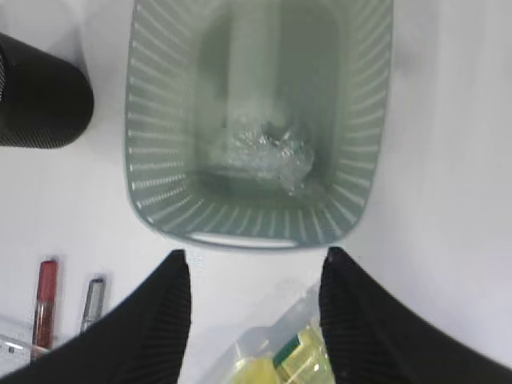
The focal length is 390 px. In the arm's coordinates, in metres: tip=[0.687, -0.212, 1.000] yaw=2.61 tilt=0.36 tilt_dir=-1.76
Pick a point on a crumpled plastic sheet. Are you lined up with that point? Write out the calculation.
Crumpled plastic sheet: pixel (268, 151)
Spot straight below the gripper: (279, 188)
Gap right in the picture: about -0.006 m
Gap up in the picture: about 0.030 m
Picture right, in the arm's axes = (cos(yaw), sin(yaw)) = (cos(2.61), sin(2.61)) = (-0.862, 0.507)
Picture up, in the arm's axes = (-sin(yaw), cos(yaw)) = (-0.507, -0.862)
Move = gap right * picture right + gap up * picture up = -0.006 * (-0.862, 0.507) + 0.030 * (-0.507, -0.862) = (-0.010, -0.029) m
Goal = tip + move = (0.687, -0.212) + (-0.010, -0.029) = (0.677, -0.241) m
Distance to move = sqrt((-0.010)^2 + (-0.029)^2) = 0.031 m
Lined up (within 0.02 m)? 0.031 >= 0.02, so no
